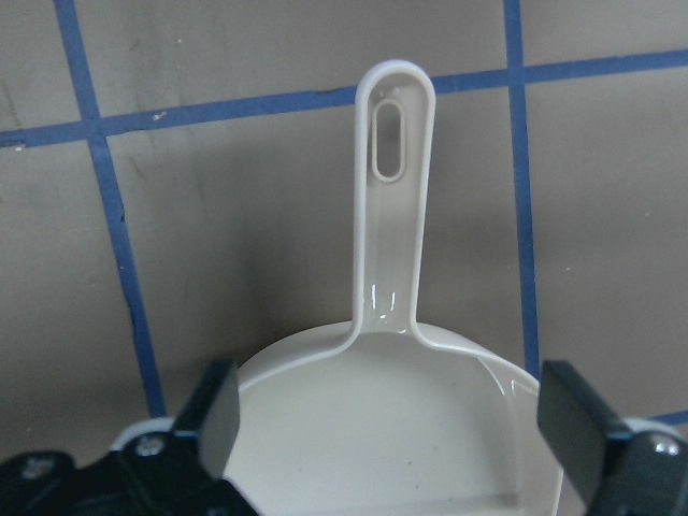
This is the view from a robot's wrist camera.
Operator: depth of the spot at pixel x=399, y=301
Roughly is fine.
Robot: around 296 mm
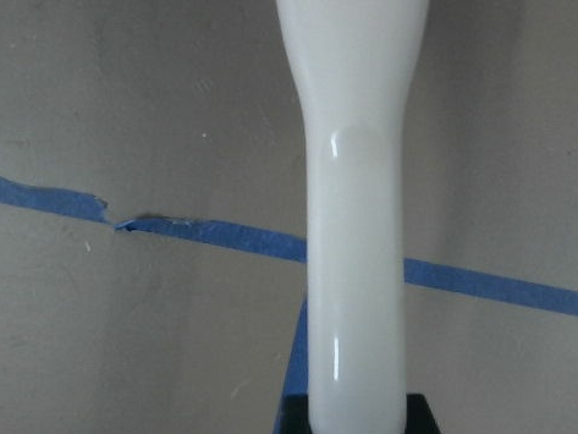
Operator: depth of the spot at pixel x=238, y=164
Roughly is fine.
Robot: around 206 mm
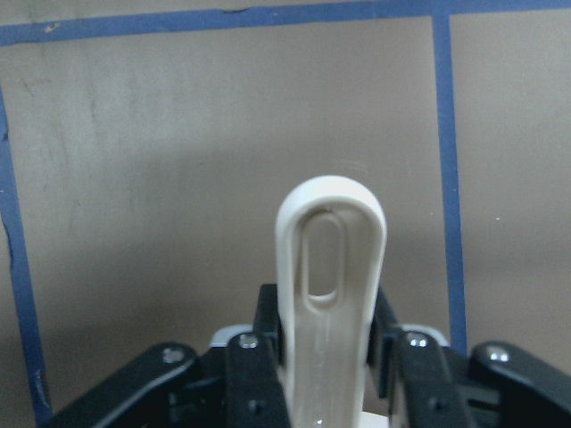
Operator: depth of the spot at pixel x=195, y=57
Roughly is fine.
Robot: around 208 mm
